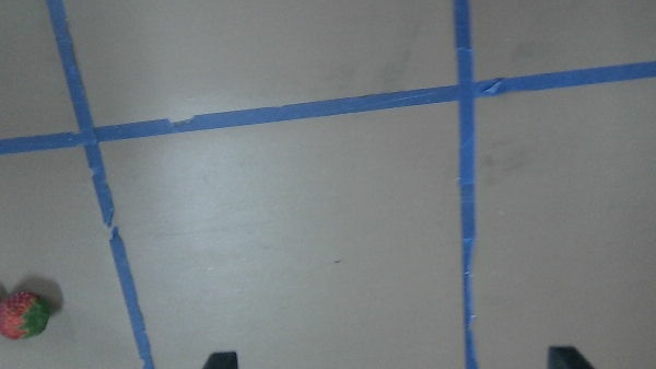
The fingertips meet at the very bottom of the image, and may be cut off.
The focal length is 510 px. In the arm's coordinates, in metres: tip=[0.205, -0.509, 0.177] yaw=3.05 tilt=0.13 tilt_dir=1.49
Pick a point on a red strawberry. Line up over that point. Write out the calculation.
Red strawberry: pixel (23, 310)
Going straight down, the gripper lands at: (371, 197)
Error right in the picture ≈ -0.237 m
Error up in the picture ≈ -0.067 m
Picture right, in the arm's axes = (cos(yaw), sin(yaw)) = (cos(3.05), sin(3.05)) = (-0.996, 0.091)
Picture up, in the arm's axes = (-sin(yaw), cos(yaw)) = (-0.091, -0.996)
Move = error right × picture right + error up × picture up = -0.237 × (-0.996, 0.091) + (-0.067) × (-0.091, -0.996) = (0.242, 0.045) m
Target = tip + move = (0.205, -0.509) + (0.242, 0.045) = (0.447, -0.464) m
Distance to move = √(0.242² + 0.045²) = 0.246 m
Already lined up (within 0.02 m)? 0.246 ≥ 0.02, so no
